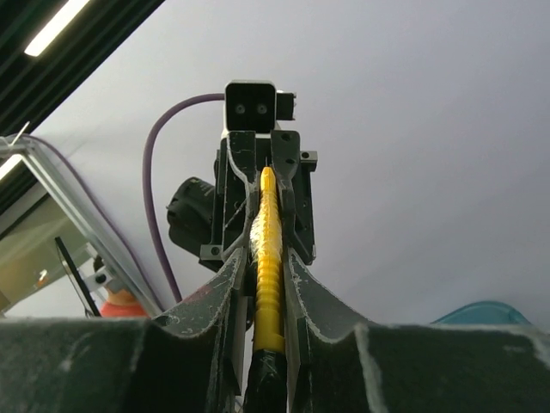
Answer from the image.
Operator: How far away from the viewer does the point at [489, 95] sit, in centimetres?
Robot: Depth: 58.9 cm.
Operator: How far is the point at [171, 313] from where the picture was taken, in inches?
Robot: Approximately 3.2 in.
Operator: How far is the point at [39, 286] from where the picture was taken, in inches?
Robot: 124.8 in, roughly.
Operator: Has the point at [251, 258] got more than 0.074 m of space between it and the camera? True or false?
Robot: True.
